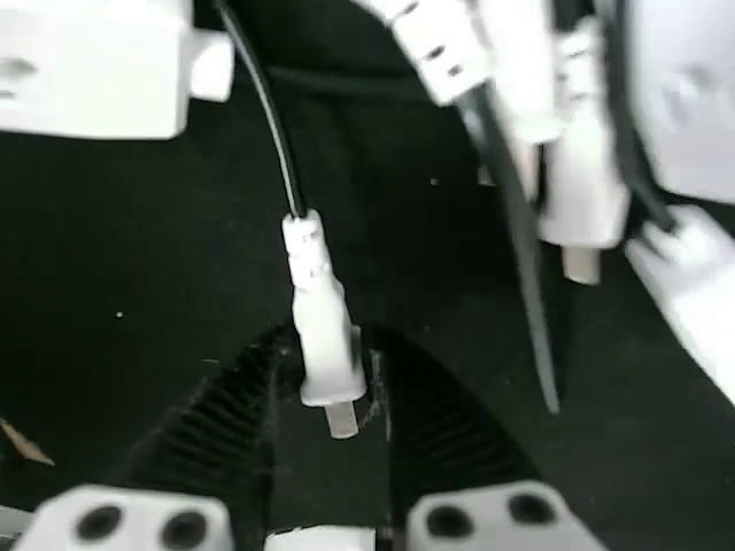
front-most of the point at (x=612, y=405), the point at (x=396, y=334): the point at (x=396, y=334)
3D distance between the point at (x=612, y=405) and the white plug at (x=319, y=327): 11.7 cm
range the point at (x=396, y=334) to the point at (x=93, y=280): 8.4 cm
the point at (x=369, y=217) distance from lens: 12.7 cm
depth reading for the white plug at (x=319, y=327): 11.4 cm
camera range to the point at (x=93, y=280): 14.3 cm
